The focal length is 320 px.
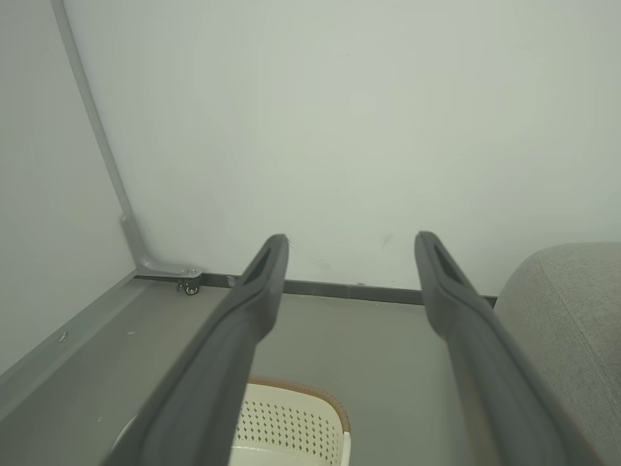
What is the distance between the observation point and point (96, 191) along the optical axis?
96.7 centimetres

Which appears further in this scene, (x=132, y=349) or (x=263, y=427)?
(x=132, y=349)

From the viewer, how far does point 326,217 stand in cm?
87.8

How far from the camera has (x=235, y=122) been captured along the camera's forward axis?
33.03 inches

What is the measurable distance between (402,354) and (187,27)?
922mm

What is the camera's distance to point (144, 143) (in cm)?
94.9

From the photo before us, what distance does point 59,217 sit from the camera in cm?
86.1

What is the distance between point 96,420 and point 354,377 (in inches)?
22.80

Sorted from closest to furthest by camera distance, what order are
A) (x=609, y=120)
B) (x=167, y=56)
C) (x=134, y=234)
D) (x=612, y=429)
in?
(x=612, y=429) → (x=609, y=120) → (x=167, y=56) → (x=134, y=234)

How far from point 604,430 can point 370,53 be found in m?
0.713

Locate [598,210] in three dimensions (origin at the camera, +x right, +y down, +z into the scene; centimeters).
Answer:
(64.5, -5.4, 66.2)

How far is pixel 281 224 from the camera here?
929 millimetres

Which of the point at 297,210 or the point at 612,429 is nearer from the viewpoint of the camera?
the point at 612,429

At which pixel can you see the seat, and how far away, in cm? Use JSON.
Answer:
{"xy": [566, 311], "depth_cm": 36.1}

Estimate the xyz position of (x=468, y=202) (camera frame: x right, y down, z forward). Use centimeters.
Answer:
(37.9, -7.5, 74.4)

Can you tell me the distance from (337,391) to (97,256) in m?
0.783

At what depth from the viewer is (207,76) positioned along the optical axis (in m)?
0.812

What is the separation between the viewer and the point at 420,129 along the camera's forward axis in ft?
2.331
